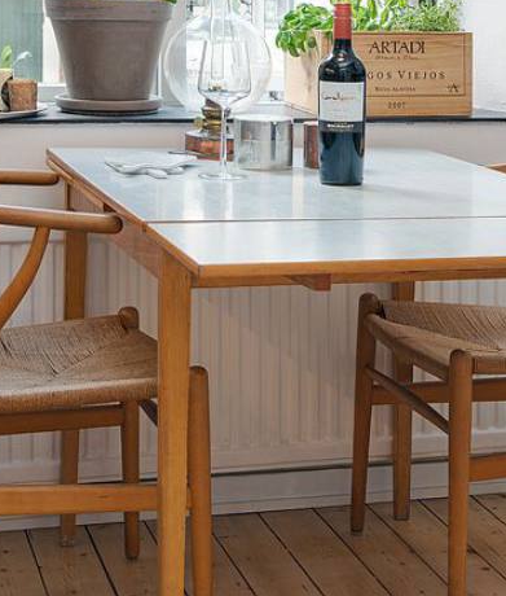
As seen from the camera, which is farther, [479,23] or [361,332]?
[479,23]

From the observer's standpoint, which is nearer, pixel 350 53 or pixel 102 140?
pixel 350 53

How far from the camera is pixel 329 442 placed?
3396 millimetres

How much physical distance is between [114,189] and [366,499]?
1213mm

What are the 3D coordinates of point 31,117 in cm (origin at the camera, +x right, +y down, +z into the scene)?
(-49, -40, 325)

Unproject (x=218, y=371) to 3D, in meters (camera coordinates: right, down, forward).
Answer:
(-0.08, 0.16, 3.30)

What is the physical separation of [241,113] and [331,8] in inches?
17.7

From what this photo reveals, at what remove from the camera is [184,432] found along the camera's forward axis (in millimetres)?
2258

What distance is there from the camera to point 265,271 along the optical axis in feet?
6.45

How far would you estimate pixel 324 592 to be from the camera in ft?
9.67

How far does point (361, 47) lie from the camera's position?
333 centimetres

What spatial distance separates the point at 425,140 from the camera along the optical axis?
3.40 meters

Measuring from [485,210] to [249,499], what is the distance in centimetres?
125

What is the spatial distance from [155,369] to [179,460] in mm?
389

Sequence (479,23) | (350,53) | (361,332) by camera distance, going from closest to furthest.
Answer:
(350,53) < (361,332) < (479,23)

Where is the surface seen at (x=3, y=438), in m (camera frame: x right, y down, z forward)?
(-0.54, 0.30, 3.23)

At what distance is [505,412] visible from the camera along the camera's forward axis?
11.5 ft

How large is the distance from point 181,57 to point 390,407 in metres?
0.93

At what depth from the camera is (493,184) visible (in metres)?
2.76

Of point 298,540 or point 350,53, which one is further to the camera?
point 298,540

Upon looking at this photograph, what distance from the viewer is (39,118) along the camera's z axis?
326cm

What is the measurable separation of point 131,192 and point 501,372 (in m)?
0.75

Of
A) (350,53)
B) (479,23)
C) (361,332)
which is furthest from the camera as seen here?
(479,23)
